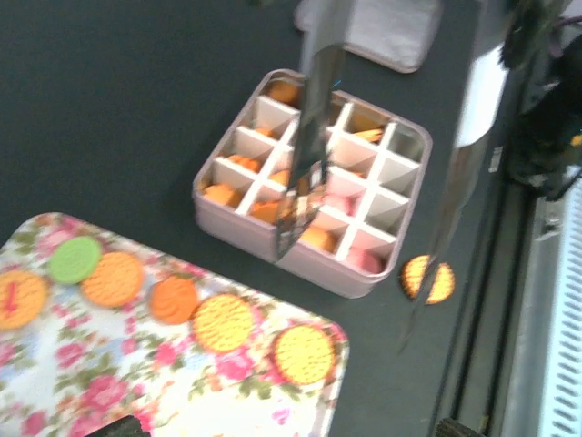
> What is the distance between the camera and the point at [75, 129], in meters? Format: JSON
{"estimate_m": 0.404}
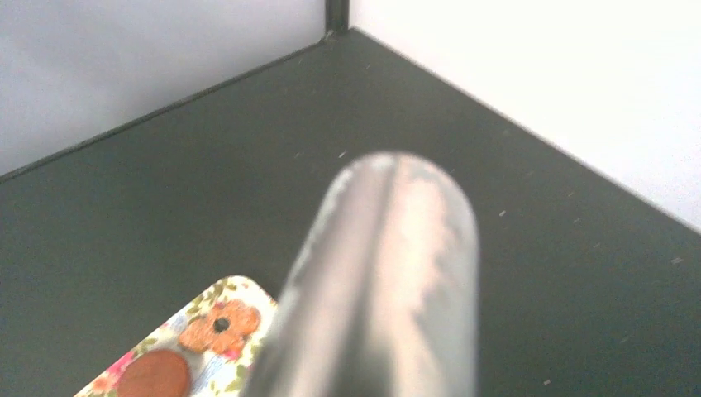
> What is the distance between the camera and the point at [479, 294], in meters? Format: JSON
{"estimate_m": 0.294}
